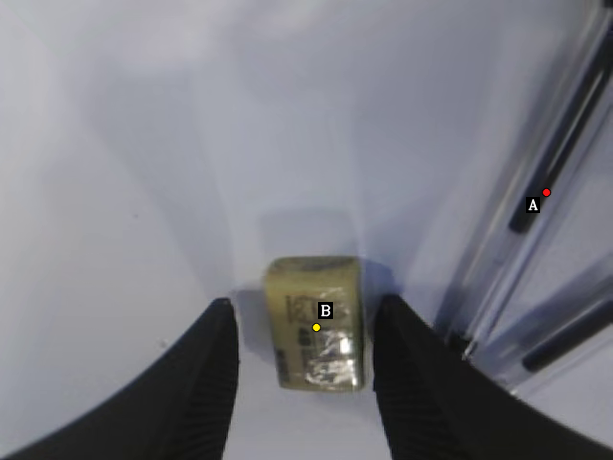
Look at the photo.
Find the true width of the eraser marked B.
2.3 cm

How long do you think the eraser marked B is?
3.4 cm

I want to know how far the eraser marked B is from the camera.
11.2 cm

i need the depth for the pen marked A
10.1 cm

